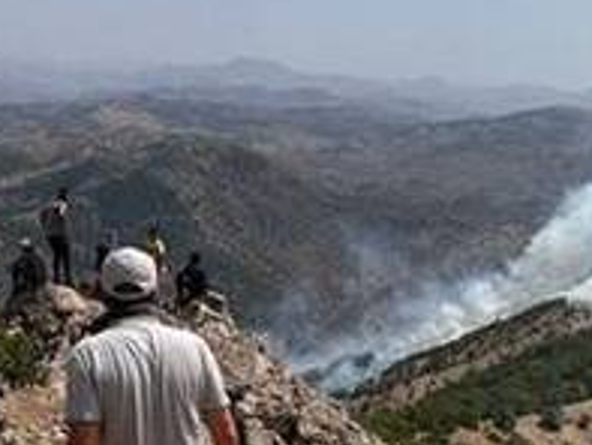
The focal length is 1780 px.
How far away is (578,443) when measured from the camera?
60257 millimetres

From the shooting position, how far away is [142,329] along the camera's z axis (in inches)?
358

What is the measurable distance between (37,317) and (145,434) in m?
21.5

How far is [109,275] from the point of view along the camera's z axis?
9.16m

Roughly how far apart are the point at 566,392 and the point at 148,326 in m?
61.4

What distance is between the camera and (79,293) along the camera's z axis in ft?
107

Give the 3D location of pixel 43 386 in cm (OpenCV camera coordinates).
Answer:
(-372, 245, 2703)

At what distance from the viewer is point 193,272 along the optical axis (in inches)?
1319

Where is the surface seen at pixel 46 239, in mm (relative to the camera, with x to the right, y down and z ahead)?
(-4352, 311, 32196)

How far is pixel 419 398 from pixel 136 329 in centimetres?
6465

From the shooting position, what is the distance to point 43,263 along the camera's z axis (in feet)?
103

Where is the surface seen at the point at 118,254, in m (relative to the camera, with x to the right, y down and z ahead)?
(-0.89, 0.16, 9.18)

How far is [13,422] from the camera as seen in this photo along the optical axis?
25269 millimetres

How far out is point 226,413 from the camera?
30.9 ft

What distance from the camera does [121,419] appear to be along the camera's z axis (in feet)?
29.4

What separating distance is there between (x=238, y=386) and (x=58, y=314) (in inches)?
129
